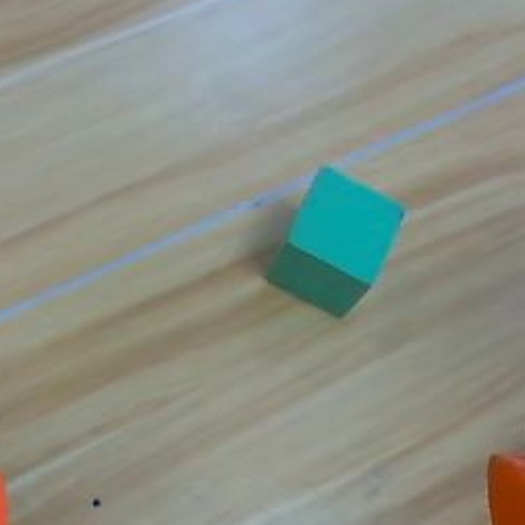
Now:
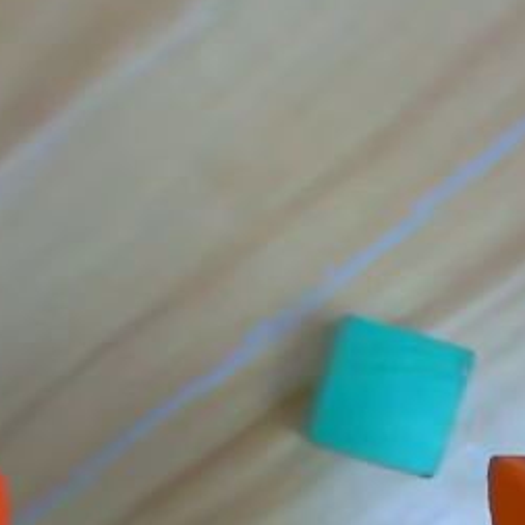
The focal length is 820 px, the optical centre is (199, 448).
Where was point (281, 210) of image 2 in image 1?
[268, 126]
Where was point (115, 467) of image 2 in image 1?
[114, 277]
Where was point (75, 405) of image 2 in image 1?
[91, 225]
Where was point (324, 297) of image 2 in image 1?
[292, 189]
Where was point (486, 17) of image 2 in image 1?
[416, 44]
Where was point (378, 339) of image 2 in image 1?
[341, 182]
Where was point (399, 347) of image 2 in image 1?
[355, 190]
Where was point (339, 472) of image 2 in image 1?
[289, 313]
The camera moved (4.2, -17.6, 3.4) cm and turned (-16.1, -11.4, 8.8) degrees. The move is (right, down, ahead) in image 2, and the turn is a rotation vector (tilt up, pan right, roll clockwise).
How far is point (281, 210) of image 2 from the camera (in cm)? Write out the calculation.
Same point in image 1: (268, 126)
Lens distortion: small
Corrected for the turn = (268, 126) rotated by (16.1, 11.4, -8.8) degrees = (383, -223)
Shift in y = -223 - 210 = -433 px
Pixels from centre = -223 - 448 = -671 px
Depth = (focal length * move down - pixels from centre * move ahead) / shift = (820 * (-17.6) - (-671) * 3.4) / (-433) = (-14432 - (-2281.4)) / (-433) = -12150.6 / (-433) = 28.1 cm
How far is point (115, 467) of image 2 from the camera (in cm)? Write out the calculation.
Same point in image 1: (114, 277)
Lens distortion: small
Corrected for the turn = (114, 277) rotated by (16.1, 11.4, -8.8) degrees = (231, 20)
Shift in y = 20 - 467 = -447 px
Pixels from centre = 20 - 448 = -428 px
Depth = (focal length * move down - pixels from centre * move ahead) / shift = (820 * (-17.6) - (-428) * 3.4) / (-447) = (-14432 - (-1455.2)) / (-447) = -12976.8 / (-447) = 29.0 cm
